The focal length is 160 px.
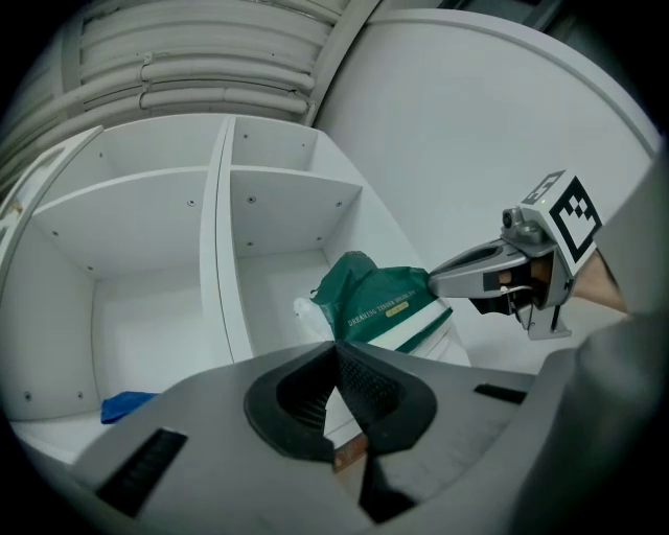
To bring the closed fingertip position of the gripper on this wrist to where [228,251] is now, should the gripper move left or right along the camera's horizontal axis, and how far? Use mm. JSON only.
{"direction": "left", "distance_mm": 106}

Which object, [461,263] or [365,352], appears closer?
[365,352]

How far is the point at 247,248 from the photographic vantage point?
0.346 meters

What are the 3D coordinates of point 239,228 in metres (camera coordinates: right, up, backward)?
(-0.187, 0.074, -0.284)

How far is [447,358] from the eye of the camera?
21.2 centimetres

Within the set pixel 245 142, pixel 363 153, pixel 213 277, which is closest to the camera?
pixel 213 277

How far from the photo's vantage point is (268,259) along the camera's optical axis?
39.9 centimetres

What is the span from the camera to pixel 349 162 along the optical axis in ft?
1.205

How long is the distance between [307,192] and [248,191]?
0.353 feet

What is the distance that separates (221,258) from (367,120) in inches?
37.16

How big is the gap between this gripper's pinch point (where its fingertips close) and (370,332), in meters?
0.031

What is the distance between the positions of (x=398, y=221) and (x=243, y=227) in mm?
581

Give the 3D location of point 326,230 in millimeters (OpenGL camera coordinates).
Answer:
(-19, 95, -419)

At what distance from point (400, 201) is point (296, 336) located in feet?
2.049

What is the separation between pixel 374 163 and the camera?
66.8 centimetres

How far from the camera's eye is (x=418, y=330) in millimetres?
141

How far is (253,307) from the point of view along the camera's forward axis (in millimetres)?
329

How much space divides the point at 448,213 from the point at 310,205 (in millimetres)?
468

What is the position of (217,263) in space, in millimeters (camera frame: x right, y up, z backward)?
(-103, 1, -122)

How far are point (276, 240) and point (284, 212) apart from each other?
9.4 centimetres

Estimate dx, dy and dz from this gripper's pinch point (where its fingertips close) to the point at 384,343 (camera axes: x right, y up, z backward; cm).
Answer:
(3.7, -1.7, -1.9)

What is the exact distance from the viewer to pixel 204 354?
240 millimetres

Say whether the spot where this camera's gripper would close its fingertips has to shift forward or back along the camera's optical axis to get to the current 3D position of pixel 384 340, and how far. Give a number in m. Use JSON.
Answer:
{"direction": "forward", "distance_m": 0.021}

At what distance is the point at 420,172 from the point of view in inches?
19.93

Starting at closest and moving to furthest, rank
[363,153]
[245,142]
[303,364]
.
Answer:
[303,364], [245,142], [363,153]

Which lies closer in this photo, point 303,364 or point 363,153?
point 303,364

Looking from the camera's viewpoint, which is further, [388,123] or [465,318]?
[388,123]
